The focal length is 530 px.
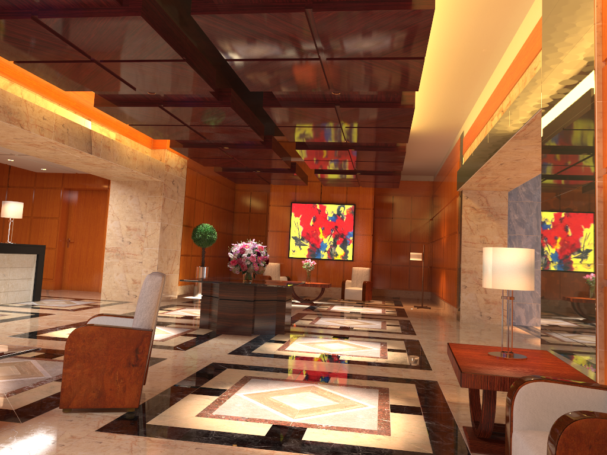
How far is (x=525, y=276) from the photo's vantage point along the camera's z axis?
3.48 metres

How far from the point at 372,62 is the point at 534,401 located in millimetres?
4039

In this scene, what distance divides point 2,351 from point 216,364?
256cm

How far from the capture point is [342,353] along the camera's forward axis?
6.40 meters

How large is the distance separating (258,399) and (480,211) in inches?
315

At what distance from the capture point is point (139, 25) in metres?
5.05

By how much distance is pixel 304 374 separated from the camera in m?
5.18

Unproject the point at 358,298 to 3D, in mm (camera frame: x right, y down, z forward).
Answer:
(1539, 2578, 14744)

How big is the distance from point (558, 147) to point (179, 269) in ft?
33.7

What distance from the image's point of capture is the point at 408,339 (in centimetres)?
788

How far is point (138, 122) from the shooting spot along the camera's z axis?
8.86 m

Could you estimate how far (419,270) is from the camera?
1770 cm

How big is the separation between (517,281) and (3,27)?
529cm

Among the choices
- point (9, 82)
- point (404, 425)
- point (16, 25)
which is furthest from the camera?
point (9, 82)

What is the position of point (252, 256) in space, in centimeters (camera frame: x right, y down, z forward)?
(-78, 76, 799)

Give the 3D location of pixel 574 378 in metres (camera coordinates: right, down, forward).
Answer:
(1.52, 0.97, 2.96)

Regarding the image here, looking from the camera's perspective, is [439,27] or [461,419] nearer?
[461,419]

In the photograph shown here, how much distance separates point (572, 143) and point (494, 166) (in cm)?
409

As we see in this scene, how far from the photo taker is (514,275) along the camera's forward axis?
3473 mm

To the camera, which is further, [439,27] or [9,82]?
[9,82]

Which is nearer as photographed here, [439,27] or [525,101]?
[525,101]

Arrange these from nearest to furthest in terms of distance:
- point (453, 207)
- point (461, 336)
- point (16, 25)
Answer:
point (16, 25) → point (461, 336) → point (453, 207)

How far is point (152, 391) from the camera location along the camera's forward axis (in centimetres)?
424
